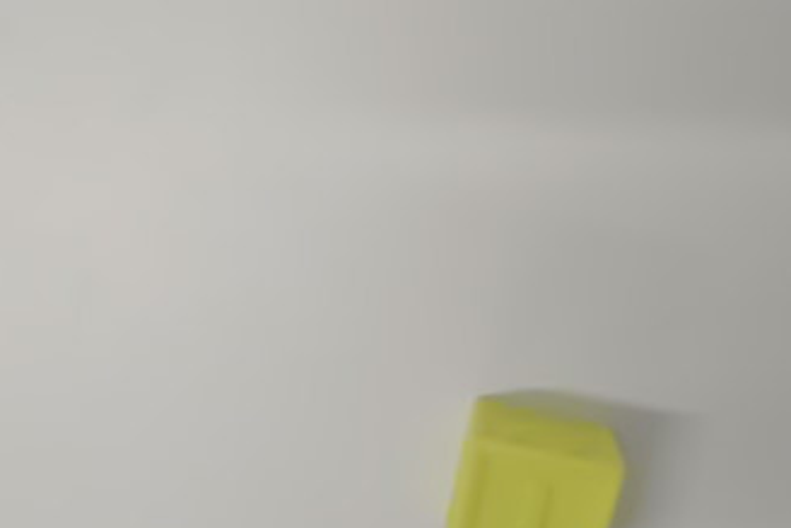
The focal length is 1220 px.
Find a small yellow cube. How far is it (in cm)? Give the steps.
Pixel: (538, 502)
Edge pixels: (455, 481), (615, 515)
Span in the image = sqrt((615 - 455)^2 + (515 - 481)^2) = 164 px
True span: about 5.7 cm
Depth = focal length * true span / span in the image = 1220 * 5.7 / 164 = 42.4 cm
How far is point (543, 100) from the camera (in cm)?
43.9
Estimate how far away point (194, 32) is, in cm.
43.2
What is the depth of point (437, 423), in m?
0.466
